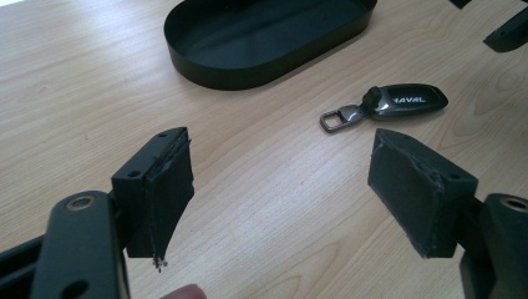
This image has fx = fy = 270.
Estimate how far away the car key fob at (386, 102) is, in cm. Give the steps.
Physical span: about 12.7 cm
Opposite edges: (321, 116), (440, 91)
Span in pixels = sqrt((440 - 321)^2 + (116 - 91)^2) = 122 px
Depth = focal length * physical span / span in pixels = 270 * 12.7 / 122 = 28.1 cm
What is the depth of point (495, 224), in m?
0.06
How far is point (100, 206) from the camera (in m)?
0.07
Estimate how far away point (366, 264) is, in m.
0.20
